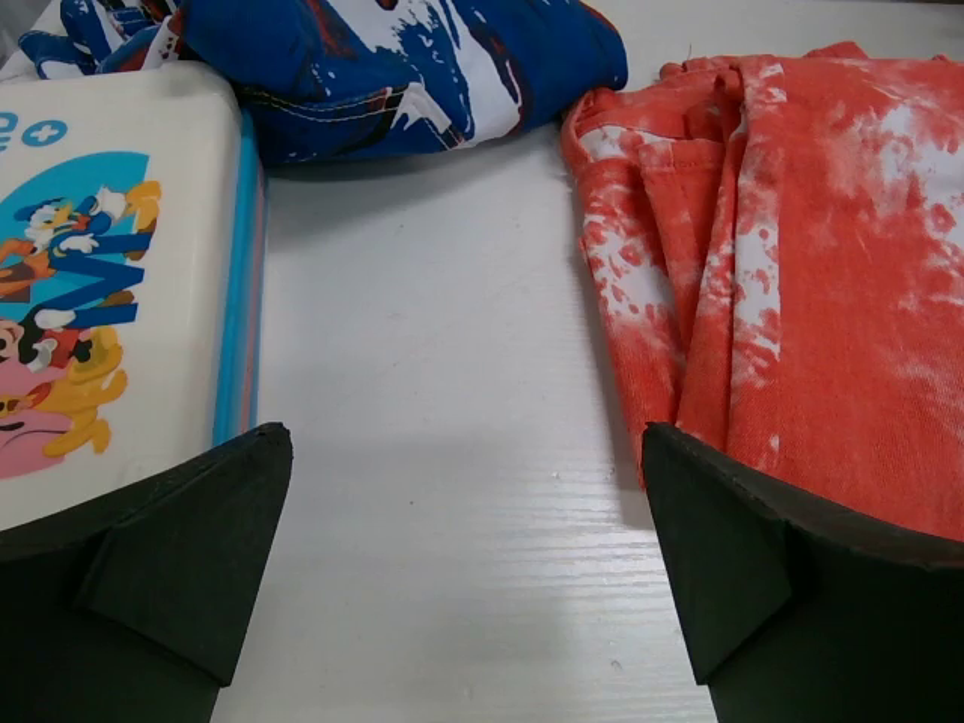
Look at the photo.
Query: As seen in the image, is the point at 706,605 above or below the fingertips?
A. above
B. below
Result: B. below
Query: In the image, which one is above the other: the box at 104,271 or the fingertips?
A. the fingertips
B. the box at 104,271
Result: B. the box at 104,271
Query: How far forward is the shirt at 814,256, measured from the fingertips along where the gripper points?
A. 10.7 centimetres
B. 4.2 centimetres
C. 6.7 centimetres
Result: A. 10.7 centimetres
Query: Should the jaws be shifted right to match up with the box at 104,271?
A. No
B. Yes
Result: A. No
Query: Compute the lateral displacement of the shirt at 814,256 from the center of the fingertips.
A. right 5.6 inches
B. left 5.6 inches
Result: A. right 5.6 inches
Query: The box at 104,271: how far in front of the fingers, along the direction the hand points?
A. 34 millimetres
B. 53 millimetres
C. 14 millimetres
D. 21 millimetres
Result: B. 53 millimetres
